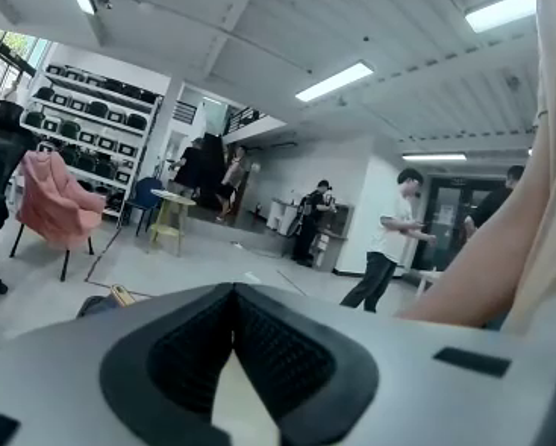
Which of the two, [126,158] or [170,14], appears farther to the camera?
[126,158]

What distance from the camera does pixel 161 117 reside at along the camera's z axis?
3.14 meters

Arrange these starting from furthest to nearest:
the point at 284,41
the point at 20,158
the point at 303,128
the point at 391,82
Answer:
the point at 303,128 > the point at 391,82 > the point at 284,41 > the point at 20,158

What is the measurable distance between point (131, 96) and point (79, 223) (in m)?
2.35

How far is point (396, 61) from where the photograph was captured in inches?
82.88

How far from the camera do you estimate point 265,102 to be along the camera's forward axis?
12.730 ft

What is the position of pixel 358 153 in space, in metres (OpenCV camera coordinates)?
(1.615, -1.300, 4.376)

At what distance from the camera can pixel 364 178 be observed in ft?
13.99

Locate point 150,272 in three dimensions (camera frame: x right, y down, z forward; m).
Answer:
(-1.223, 0.533, 2.066)

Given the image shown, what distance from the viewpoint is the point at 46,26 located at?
163.2 centimetres

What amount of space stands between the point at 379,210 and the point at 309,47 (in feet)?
11.12

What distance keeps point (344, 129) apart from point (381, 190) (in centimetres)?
142.0

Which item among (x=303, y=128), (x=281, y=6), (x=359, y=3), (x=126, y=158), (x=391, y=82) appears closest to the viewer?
(x=359, y=3)

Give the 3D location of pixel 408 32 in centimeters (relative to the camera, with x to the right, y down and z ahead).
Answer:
(134.5, -169.1, 163.1)

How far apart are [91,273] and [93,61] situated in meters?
5.16

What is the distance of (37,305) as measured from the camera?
932 millimetres

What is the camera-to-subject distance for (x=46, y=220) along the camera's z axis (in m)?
1.16

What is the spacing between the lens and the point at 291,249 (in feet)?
15.93

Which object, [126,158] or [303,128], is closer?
[126,158]

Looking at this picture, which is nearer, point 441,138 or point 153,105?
point 153,105

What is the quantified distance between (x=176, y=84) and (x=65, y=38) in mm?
2179

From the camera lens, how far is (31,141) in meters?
0.83

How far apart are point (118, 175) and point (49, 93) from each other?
5.549ft
